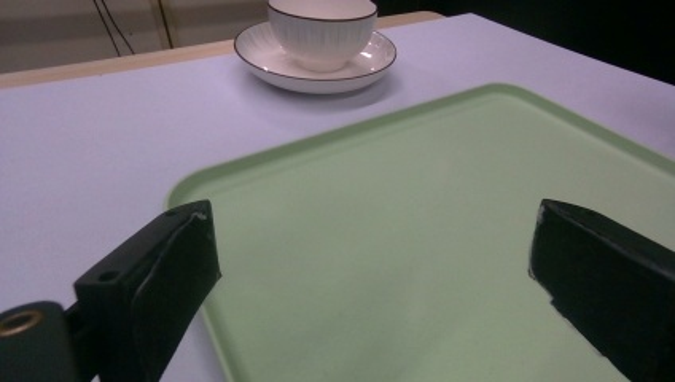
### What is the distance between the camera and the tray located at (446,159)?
roughly 293mm

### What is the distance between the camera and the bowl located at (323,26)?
roughly 327mm

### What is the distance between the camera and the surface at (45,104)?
roughly 324mm

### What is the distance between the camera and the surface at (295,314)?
roughly 186mm

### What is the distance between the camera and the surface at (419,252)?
roughly 221mm

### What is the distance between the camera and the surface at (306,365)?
roughly 168mm

